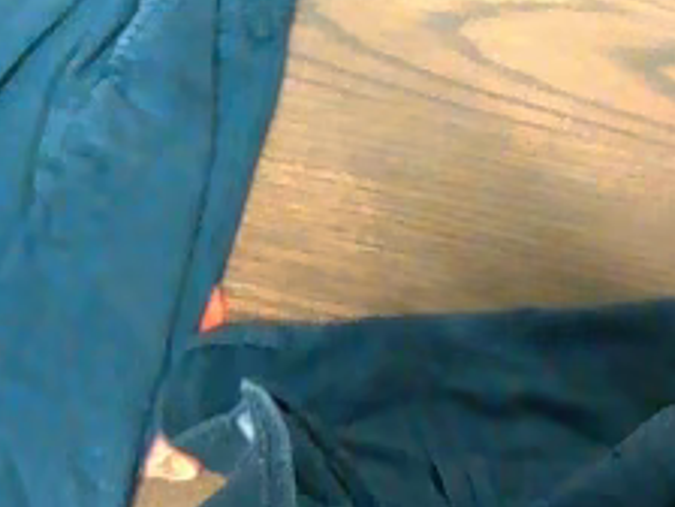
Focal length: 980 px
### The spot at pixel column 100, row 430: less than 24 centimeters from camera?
No

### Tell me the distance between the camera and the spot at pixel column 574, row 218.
Approx. 48.2 centimeters

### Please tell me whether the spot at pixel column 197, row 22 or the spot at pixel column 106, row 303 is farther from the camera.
The spot at pixel column 197, row 22

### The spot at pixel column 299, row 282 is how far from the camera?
Approx. 46.0 centimeters

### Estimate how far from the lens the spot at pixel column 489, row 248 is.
Approx. 47.1 centimeters

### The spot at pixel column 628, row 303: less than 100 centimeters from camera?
Yes

